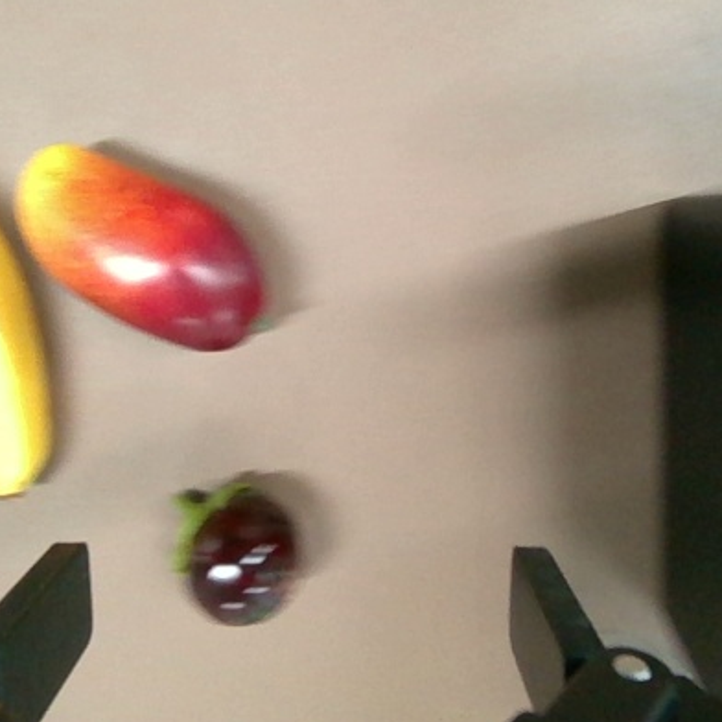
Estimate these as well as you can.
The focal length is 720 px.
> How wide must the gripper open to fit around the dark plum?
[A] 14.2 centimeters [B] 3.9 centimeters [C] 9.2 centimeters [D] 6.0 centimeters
[D] 6.0 centimeters
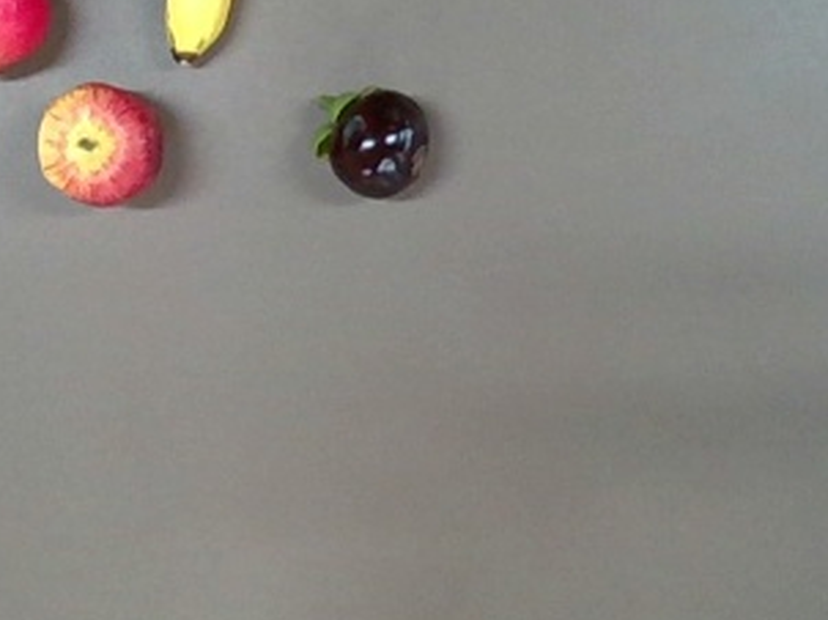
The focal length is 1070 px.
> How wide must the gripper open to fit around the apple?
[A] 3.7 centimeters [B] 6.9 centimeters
[B] 6.9 centimeters
